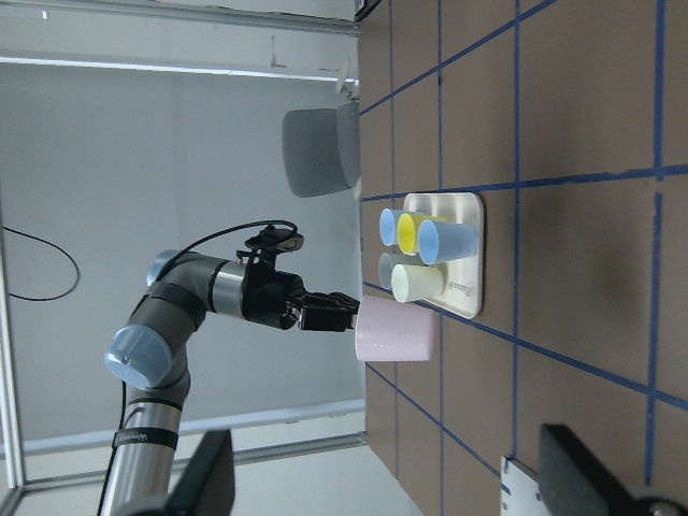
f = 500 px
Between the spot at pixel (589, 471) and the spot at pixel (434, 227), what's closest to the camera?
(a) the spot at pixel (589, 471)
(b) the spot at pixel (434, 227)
(a)
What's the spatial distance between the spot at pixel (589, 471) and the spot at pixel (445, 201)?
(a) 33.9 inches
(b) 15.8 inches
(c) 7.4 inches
(a)
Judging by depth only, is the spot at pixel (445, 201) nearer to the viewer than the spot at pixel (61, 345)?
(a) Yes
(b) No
(a)
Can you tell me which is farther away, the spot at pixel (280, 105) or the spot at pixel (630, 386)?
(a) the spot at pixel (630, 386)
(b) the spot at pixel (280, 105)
(b)
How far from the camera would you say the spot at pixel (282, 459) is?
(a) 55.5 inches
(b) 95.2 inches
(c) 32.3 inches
(a)
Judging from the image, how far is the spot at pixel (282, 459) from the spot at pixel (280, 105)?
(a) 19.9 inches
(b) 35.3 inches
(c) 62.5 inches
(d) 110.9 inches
(c)
